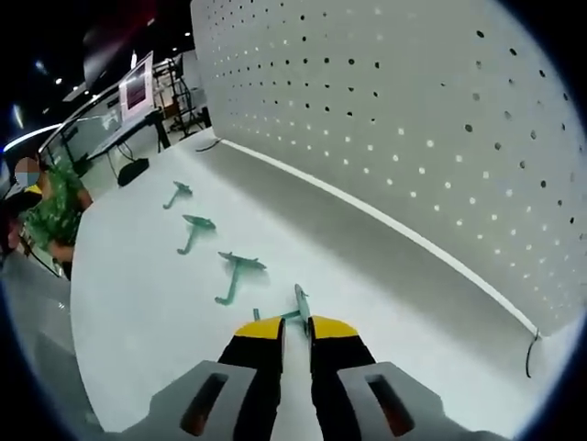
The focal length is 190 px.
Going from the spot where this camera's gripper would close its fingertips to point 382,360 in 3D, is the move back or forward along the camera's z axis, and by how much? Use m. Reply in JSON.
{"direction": "back", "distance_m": 0.021}

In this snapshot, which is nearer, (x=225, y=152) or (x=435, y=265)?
(x=435, y=265)

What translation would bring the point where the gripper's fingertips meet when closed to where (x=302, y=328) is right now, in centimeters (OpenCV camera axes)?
(-0.7, 2.0, 0.3)

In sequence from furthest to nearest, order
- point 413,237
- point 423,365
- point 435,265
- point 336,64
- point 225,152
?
point 225,152 → point 413,237 → point 435,265 → point 336,64 → point 423,365

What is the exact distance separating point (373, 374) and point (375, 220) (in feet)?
0.55

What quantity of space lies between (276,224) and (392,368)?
171 mm

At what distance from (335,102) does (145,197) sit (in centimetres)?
33.5

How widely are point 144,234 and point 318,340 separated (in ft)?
0.84

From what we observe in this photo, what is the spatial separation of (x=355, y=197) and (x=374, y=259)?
76 mm

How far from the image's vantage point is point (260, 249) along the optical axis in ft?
0.60

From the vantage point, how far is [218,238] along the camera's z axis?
7.66 inches

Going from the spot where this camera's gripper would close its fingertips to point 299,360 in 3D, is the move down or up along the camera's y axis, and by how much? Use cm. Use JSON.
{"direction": "down", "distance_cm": 3.9}

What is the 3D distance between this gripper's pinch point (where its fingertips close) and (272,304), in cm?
3.5

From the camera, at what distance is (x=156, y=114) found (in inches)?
17.63

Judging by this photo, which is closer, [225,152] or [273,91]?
[273,91]

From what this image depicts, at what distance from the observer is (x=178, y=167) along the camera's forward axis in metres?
0.32

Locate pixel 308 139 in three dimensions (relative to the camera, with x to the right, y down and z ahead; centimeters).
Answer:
(1.4, -10.1, 20.7)

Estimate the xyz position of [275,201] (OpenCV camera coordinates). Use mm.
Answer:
(-25, -30, 228)

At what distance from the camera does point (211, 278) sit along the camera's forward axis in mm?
163

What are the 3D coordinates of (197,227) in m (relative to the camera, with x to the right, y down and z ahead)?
(-0.116, 0.000, 0.207)

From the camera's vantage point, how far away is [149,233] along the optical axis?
206mm

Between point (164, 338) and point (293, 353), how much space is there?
114 millimetres

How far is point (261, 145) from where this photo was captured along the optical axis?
282 millimetres

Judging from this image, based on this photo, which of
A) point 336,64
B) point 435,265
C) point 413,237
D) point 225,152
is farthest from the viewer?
point 225,152

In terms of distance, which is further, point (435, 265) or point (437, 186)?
point (435, 265)

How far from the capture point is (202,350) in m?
0.12

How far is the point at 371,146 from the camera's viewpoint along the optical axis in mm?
158
